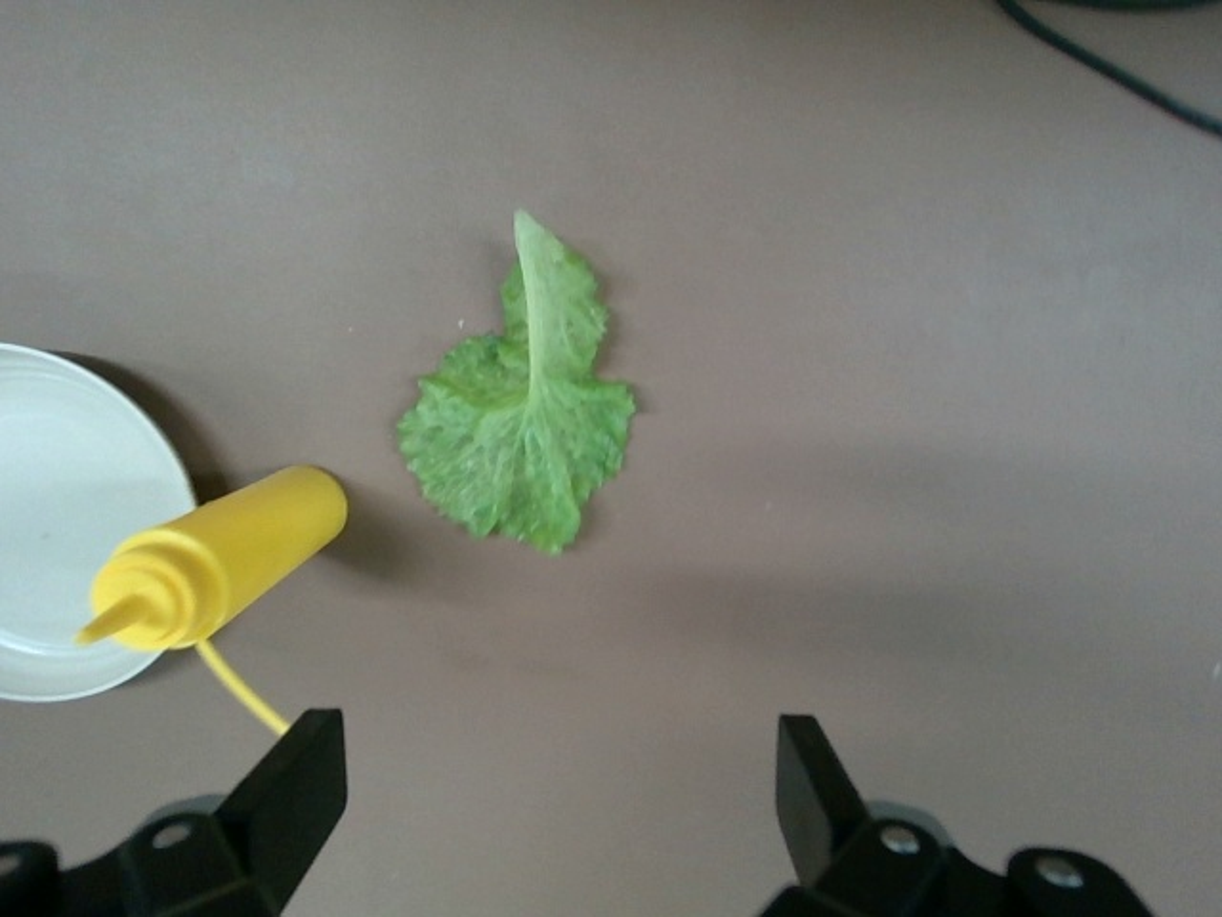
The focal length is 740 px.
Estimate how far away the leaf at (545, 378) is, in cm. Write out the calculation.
Actual size ≈ 14.3 cm
Endpoints: (462, 523), (594, 295)
Size in the image = √((594 − 462)² + (523 − 295)²) = 263 px
Depth = focal length × actual size / size in the image = 740 × 14.3 / 263 = 40.2 cm
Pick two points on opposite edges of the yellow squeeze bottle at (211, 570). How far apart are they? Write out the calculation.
Actual size ≈ 4.6 cm
Endpoints: (187, 514), (232, 617)
Size in the image = √((232 − 187)² + (617 − 514)²) = 112 px
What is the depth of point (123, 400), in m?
0.376
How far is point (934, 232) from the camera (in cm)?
38.3
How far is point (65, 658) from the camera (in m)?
0.417
